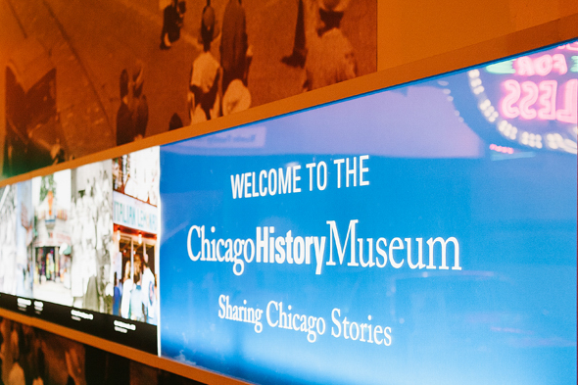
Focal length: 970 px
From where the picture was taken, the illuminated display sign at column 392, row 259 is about 2.26 m away.
